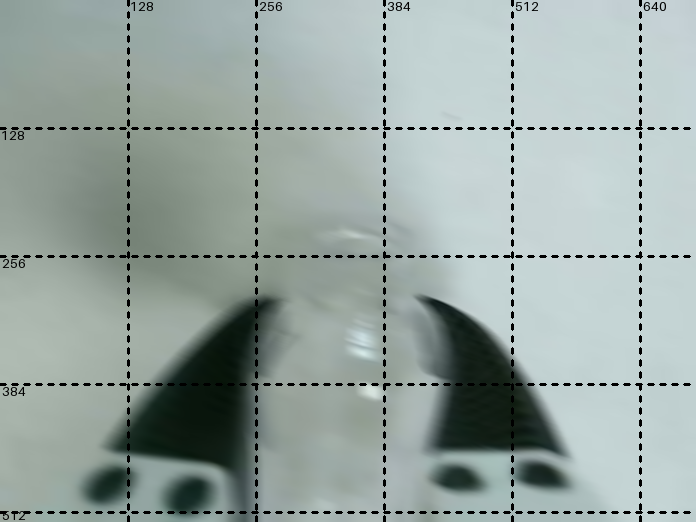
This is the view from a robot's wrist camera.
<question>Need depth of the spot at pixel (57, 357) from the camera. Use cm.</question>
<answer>15 cm.</answer>
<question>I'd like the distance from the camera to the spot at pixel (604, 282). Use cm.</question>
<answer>13 cm.</answer>
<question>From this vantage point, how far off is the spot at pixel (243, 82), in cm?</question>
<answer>11 cm.</answer>
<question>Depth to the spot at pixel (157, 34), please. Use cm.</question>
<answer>11 cm.</answer>
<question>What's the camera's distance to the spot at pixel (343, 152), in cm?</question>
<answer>12 cm.</answer>
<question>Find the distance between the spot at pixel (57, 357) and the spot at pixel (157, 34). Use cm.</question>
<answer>10 cm.</answer>
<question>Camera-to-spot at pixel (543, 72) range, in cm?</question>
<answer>11 cm.</answer>
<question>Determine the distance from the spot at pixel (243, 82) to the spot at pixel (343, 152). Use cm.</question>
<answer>3 cm.</answer>
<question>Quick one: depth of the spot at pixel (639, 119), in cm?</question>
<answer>11 cm.</answer>
